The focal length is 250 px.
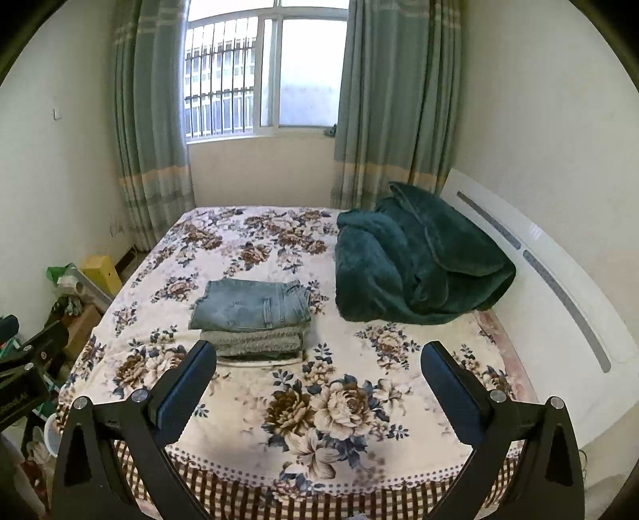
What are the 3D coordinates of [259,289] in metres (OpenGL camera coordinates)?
(-0.182, -0.054, -0.756)

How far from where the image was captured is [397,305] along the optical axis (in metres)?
0.938

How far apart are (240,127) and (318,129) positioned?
701 mm

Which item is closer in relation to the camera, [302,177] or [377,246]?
[377,246]

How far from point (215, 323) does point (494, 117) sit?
1.842 m

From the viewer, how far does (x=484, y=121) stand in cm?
112.5

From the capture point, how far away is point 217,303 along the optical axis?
687 millimetres

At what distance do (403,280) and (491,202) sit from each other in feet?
2.775

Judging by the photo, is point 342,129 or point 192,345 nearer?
point 192,345

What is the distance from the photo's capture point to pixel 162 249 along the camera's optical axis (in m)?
1.314

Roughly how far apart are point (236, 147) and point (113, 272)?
1426 mm

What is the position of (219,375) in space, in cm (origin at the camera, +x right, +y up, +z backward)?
(-32.7, -34.4, -71.9)

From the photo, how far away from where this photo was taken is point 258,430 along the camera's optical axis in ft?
1.935

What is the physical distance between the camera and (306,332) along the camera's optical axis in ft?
2.995

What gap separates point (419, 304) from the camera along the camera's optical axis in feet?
2.976

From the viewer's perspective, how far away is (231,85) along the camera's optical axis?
1.563 m

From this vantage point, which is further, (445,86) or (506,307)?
(445,86)

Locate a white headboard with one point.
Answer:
[559,296]
